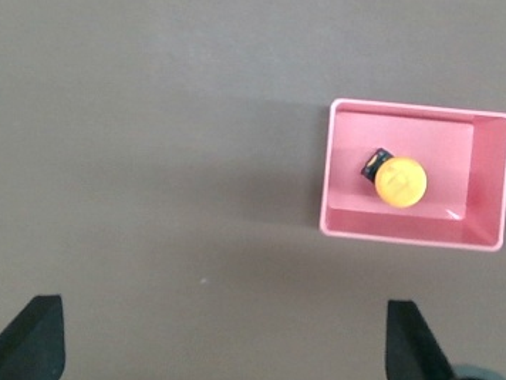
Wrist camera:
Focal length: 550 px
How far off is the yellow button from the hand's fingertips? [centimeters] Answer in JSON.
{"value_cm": 27.5}
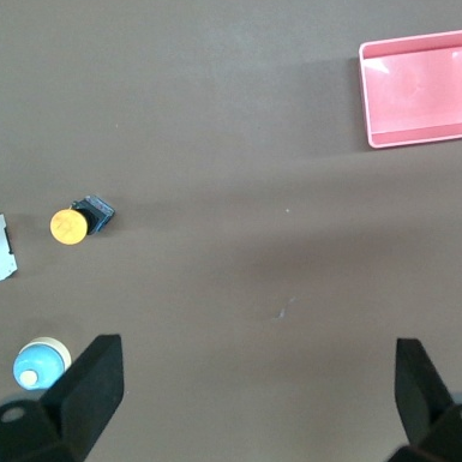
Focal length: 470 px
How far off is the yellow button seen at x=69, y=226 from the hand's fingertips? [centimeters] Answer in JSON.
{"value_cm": 40.7}
